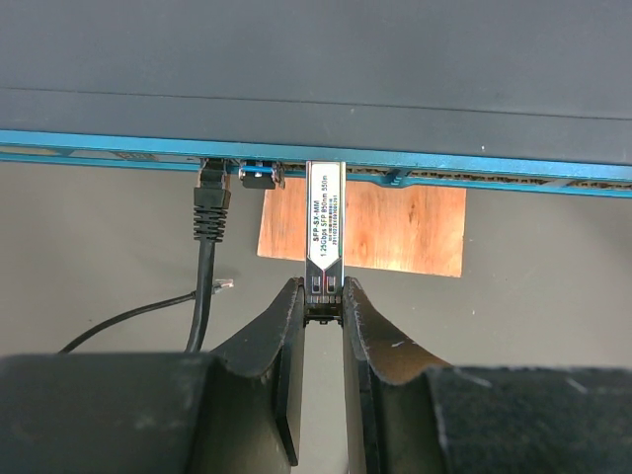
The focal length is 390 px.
(1) I want to know how far the grey labelled module is from the camera.
Solution: about 14 cm
(2) Can you tell if point 407,314 is closer to the camera than point 233,170? Write 1 for yes and 0 for no.
Solution: 0
(3) does the port @ 261,169 sit further than 7 cm away from the lens
Write 1 for yes and 0 for no.
Solution: 1
